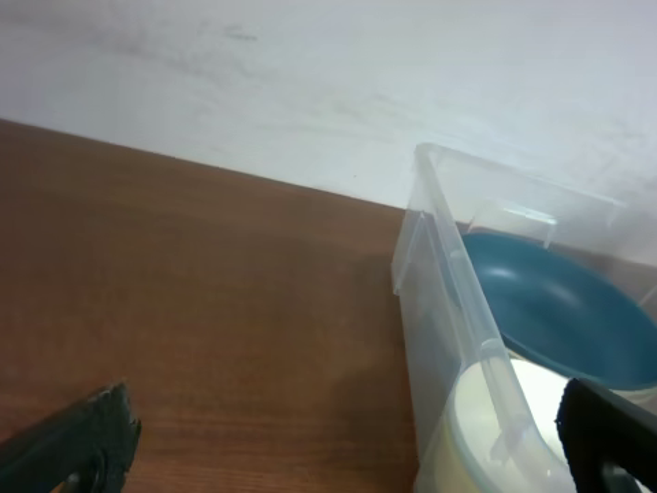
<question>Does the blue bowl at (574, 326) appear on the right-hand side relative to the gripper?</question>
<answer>Yes.</answer>
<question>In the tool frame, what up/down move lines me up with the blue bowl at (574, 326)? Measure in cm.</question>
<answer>19.5 cm down.</answer>
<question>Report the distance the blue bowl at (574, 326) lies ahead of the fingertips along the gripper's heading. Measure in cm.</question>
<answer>29.5 cm.</answer>
